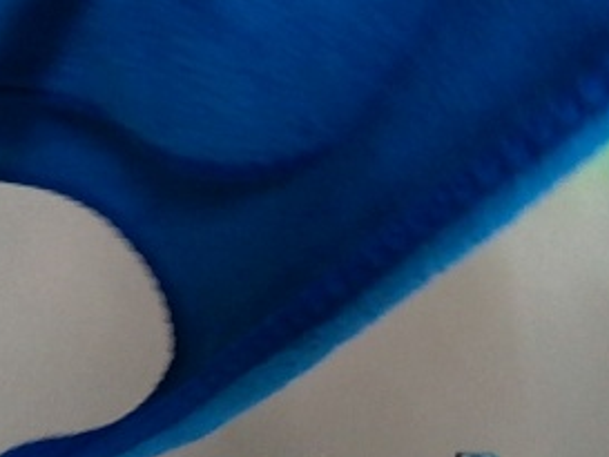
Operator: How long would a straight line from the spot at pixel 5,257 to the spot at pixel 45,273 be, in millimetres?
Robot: Roughly 18 millimetres.
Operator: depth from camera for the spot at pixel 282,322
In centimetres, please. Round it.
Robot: Roughly 16 centimetres.
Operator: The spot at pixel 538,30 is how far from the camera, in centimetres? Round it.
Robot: Roughly 14 centimetres.
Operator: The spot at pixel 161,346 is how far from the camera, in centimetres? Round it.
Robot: Roughly 38 centimetres.
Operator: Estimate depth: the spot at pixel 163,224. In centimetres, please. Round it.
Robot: Roughly 17 centimetres.
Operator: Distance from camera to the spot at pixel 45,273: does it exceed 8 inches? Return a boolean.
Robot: True
